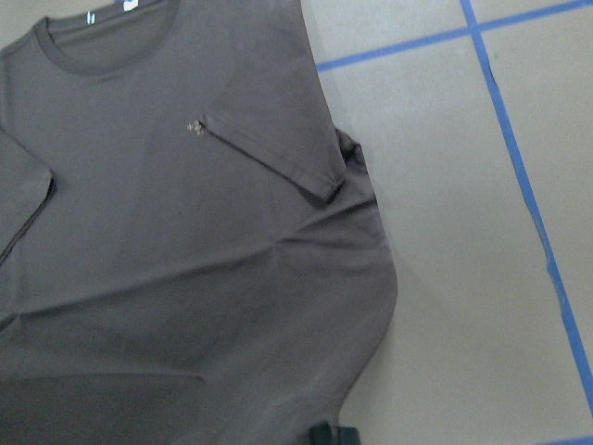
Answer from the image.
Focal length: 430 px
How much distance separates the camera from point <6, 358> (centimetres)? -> Depth: 44.3 centimetres.
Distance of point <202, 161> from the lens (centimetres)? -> Estimated at 46.4 centimetres.
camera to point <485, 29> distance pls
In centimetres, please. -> 45.4 centimetres or so.
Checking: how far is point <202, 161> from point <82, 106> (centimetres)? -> Roughly 17.2 centimetres in a straight line.
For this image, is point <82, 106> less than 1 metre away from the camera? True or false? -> True.
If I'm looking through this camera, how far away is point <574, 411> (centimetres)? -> Its depth is about 35.8 centimetres.
